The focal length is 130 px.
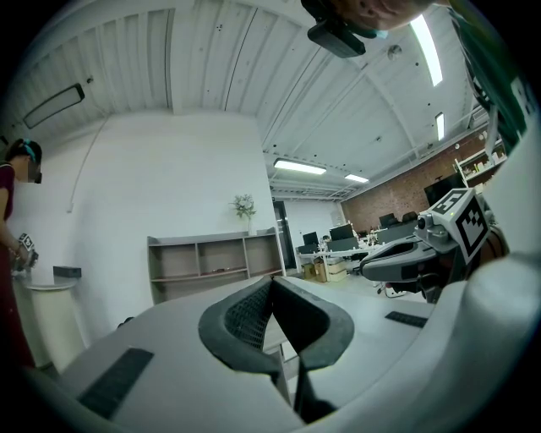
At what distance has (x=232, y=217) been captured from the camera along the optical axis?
50.19 inches

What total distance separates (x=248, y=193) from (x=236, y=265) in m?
0.787

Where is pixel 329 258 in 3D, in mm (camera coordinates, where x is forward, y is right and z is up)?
(4419, 2147, -1587)

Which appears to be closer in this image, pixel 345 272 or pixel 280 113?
pixel 280 113

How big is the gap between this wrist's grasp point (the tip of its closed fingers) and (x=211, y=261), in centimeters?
112.9

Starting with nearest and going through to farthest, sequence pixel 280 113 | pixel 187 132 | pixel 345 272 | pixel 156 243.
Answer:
1. pixel 156 243
2. pixel 187 132
3. pixel 280 113
4. pixel 345 272

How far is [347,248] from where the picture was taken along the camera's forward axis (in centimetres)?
352.4

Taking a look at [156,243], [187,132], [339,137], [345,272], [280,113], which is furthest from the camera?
[345,272]

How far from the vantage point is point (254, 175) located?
5.058 ft

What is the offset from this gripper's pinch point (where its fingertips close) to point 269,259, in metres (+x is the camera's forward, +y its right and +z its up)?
(1.155, -0.036, -0.388)

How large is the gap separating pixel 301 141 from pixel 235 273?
3.200 meters

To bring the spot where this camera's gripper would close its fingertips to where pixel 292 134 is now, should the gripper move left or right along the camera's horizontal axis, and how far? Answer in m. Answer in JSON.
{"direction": "right", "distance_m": 0.456}

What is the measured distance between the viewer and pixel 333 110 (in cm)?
204.7

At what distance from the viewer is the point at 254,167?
5.189ft

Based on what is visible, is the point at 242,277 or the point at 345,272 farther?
the point at 345,272

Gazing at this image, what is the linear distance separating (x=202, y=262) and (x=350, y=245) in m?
3.876

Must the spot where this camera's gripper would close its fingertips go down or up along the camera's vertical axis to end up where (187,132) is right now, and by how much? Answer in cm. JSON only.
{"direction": "up", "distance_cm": 115.4}

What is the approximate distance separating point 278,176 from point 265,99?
2.671 metres

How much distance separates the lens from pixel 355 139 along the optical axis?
307.4 centimetres

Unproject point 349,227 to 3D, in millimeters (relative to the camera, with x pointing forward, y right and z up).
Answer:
(3535, 2365, -334)

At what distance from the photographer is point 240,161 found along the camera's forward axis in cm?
151.2

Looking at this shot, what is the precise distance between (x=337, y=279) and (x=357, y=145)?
4.628 metres

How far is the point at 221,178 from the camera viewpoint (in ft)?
4.409

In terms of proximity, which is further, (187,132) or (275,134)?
(275,134)

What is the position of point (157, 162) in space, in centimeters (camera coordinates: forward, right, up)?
(107.0, -126.6, 59.2)

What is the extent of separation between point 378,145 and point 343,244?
3737 millimetres

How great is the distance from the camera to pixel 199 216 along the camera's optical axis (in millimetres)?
1140
